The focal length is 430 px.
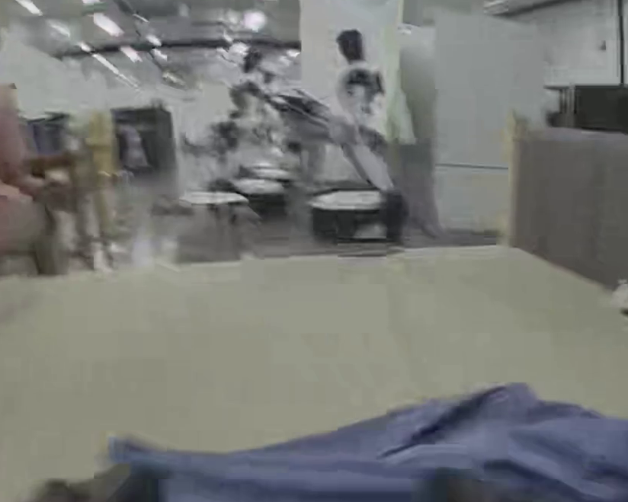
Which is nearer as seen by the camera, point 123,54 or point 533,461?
point 533,461

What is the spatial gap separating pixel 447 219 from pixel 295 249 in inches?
47.30

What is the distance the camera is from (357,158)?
3.129 m

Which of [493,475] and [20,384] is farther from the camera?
[20,384]

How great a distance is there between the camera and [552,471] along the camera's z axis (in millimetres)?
324

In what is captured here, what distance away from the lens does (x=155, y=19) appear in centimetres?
680.2

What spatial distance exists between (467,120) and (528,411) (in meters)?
3.024

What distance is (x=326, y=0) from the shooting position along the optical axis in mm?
5418

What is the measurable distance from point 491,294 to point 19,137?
1408 mm

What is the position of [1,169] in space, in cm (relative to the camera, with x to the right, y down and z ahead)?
(-96.7, -27.5, 111.6)

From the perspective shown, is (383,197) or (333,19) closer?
(383,197)

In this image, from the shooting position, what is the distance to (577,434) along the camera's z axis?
34.9cm

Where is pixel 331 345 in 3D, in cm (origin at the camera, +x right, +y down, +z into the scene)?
(2.5, 13.5, 61.3)

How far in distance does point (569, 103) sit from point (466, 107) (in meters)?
2.034

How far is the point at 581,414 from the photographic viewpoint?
0.422 m

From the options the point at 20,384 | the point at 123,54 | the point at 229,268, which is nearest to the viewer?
the point at 20,384

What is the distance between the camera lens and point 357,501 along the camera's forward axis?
32.0 cm

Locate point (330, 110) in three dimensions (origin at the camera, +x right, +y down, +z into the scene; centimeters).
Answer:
(11.7, -95.8, 285.6)

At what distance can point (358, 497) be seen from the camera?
0.325m

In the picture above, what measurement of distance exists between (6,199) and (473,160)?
2.998 meters

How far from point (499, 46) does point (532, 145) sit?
2313 millimetres

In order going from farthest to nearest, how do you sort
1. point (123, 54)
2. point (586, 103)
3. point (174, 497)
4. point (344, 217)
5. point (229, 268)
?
point (123, 54)
point (586, 103)
point (344, 217)
point (229, 268)
point (174, 497)

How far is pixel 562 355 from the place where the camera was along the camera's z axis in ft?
1.908
